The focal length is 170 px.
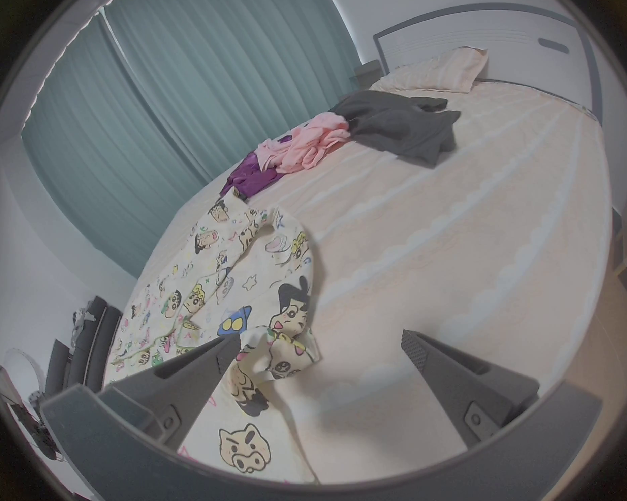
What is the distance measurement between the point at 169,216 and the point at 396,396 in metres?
2.008

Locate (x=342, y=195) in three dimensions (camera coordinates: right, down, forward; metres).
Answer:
(0.039, -0.075, 0.233)

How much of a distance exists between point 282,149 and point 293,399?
17.48 inches

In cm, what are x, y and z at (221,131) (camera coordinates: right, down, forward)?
(-74.4, -95.6, 114.4)

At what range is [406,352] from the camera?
8.3 cm

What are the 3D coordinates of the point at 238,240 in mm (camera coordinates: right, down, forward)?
(-109, -15, 242)

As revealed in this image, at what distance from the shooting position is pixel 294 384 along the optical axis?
0.351 ft

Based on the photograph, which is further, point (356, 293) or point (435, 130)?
point (435, 130)

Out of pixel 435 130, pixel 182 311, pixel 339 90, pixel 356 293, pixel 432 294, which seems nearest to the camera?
pixel 432 294

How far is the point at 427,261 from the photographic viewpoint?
0.124 metres

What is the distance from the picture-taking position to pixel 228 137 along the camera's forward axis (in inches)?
46.97

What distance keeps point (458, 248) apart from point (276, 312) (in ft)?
0.514

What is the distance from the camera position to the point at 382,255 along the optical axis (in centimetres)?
14.7

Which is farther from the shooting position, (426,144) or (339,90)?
(339,90)

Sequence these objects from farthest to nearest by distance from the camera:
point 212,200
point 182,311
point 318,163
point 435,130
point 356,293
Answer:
1. point 212,200
2. point 318,163
3. point 182,311
4. point 435,130
5. point 356,293

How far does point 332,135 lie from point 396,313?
381mm

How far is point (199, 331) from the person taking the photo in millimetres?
182

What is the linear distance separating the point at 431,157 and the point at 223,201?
0.371m

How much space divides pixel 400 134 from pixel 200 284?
38.6 centimetres

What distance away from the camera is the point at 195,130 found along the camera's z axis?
105.4 centimetres

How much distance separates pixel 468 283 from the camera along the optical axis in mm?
98

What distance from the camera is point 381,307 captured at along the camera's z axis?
120 millimetres

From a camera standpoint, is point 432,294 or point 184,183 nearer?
point 432,294
